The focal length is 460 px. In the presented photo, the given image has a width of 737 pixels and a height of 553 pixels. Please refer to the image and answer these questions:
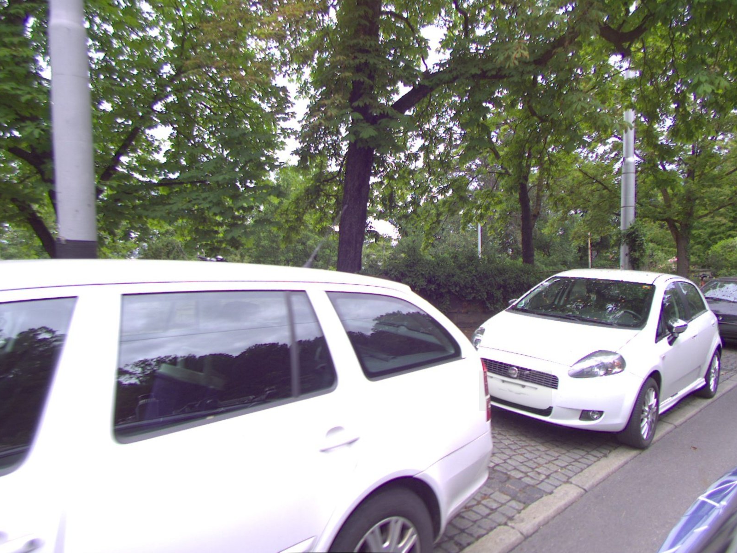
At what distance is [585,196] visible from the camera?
22466 millimetres

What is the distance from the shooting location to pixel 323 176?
10960 mm

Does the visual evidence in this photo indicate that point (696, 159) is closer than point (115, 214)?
No

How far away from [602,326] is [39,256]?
4.31 m

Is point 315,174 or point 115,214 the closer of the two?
point 115,214

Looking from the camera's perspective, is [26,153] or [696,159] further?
[696,159]

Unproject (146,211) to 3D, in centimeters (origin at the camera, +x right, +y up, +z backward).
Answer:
(-391, 110, -785)

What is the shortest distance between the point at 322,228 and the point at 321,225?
208 mm

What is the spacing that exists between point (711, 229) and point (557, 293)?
28.4m

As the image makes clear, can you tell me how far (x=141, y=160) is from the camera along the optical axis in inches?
424

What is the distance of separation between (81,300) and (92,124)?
2436 millimetres

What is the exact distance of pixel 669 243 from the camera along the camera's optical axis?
31.2m

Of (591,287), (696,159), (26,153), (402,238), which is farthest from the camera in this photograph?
(402,238)

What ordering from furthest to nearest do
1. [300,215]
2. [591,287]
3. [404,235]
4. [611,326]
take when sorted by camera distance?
[404,235] → [300,215] → [591,287] → [611,326]

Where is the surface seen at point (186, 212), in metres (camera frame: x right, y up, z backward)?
(-3.56, 1.21, -8.74)

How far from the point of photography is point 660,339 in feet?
14.1

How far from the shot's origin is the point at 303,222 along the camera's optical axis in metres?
12.8

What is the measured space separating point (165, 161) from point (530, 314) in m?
7.59

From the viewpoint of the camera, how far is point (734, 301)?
32.1 feet

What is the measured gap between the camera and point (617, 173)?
58.6 feet

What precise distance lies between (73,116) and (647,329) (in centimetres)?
494

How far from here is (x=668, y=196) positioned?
19.0 meters

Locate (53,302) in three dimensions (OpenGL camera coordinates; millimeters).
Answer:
(-924, -75, -1299)
